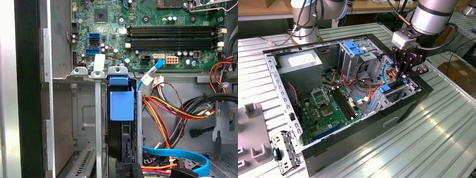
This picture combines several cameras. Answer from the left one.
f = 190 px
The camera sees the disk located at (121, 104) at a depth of 6.5 in.
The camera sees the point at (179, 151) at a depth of 7.8 in.
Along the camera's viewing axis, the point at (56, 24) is 9.7 in out.
